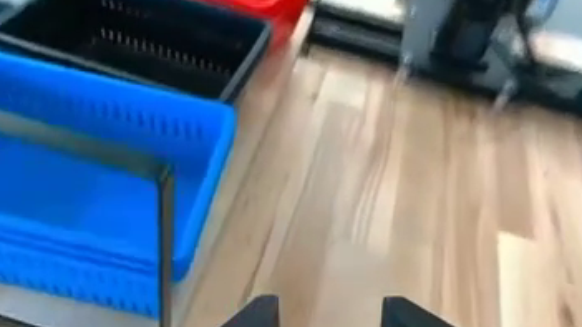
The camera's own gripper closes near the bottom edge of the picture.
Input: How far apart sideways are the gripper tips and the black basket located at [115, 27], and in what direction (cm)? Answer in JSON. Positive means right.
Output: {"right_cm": -15.1}
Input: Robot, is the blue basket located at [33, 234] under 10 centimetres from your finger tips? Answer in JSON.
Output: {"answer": false}
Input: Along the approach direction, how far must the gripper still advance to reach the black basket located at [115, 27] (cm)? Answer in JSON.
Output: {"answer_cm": 35.7}
